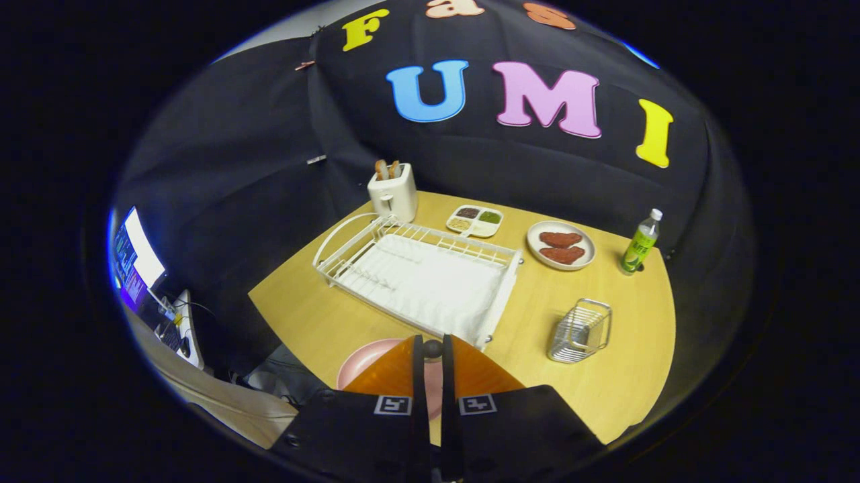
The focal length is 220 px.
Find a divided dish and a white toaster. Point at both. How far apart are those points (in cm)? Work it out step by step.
Divided dish: at (475, 221), depth ≈ 64.3 cm
White toaster: at (393, 191), depth ≈ 57.3 cm
Difference in the image plane ≈ 24.8 cm
Depth difference = 64.3 - 57.3 = 7.0 cm
Total distance = sqrt(difference in the image plane^2 + depth difference^2) = sqrt(24.8^2 + 7.0^2) = 25.8 cm
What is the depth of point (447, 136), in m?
0.691
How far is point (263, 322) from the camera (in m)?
0.857
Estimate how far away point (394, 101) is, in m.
0.643
